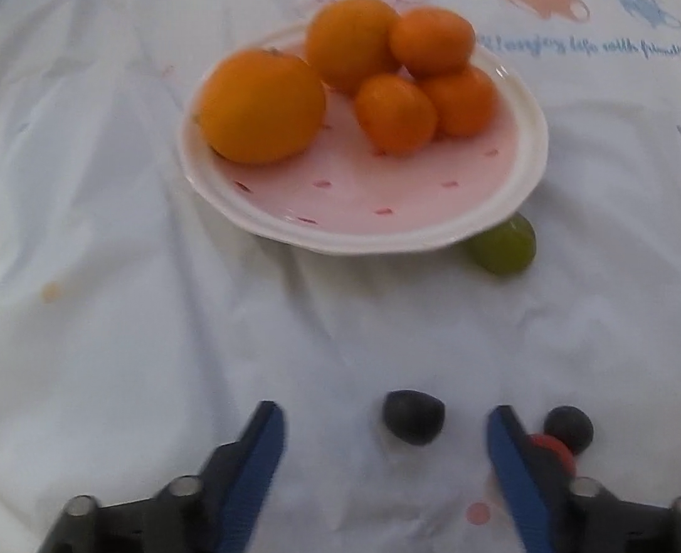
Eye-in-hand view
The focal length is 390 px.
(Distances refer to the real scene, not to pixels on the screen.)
From point 424,153 to point 480,338 it is 10 cm.
Of point 569,267 and point 617,103, the one sitting further away is point 617,103.
The estimated depth of point 268,224 from the camera is 15 cm.
Of point 503,103 and point 480,338, the one sitting further away is point 503,103.
As the crow flies, point 617,103 to point 145,168 is 31 cm.
